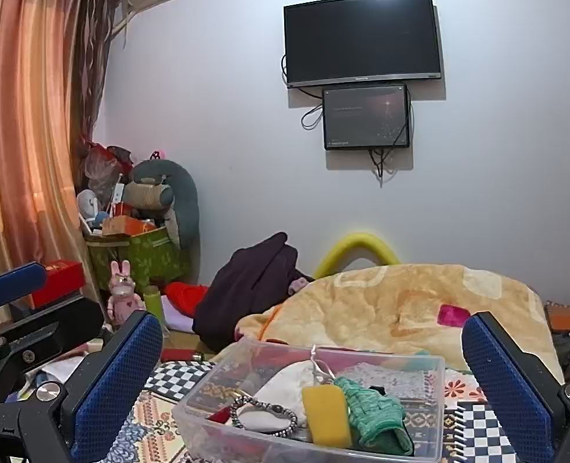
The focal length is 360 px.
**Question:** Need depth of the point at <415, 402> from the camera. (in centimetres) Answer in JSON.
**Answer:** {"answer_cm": 38.8}

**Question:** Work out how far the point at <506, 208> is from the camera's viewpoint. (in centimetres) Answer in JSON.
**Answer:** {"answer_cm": 144.3}

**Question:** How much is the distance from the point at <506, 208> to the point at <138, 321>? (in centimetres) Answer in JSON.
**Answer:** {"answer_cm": 172.1}

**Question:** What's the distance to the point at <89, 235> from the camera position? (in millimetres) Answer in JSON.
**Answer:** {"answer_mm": 1741}

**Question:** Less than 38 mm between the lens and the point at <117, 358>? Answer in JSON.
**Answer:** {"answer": false}

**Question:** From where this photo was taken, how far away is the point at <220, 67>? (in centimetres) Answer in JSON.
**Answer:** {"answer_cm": 180.0}

